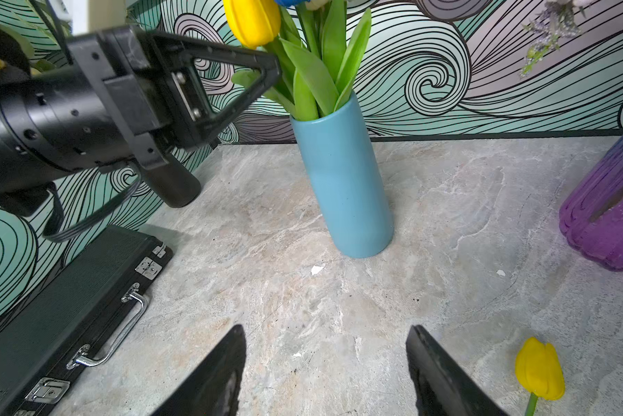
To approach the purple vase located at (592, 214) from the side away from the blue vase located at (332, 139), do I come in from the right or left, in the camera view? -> right
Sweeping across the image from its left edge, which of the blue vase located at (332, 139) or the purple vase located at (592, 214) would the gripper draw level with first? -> the blue vase
